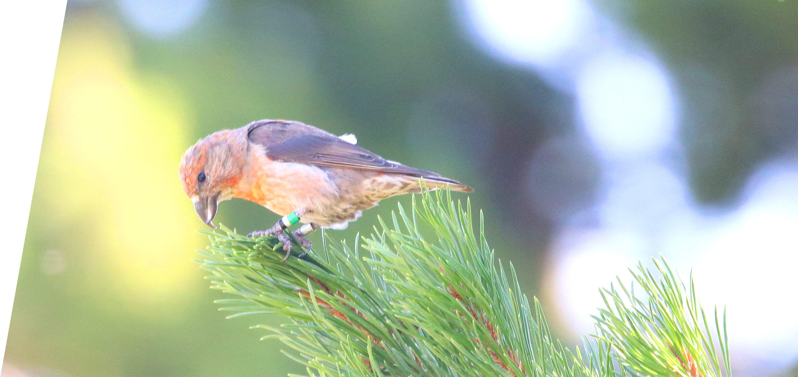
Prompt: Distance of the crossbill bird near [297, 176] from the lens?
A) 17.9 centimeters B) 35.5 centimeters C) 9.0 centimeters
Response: B) 35.5 centimeters

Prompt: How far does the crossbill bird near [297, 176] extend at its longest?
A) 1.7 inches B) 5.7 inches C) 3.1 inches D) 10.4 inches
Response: B) 5.7 inches

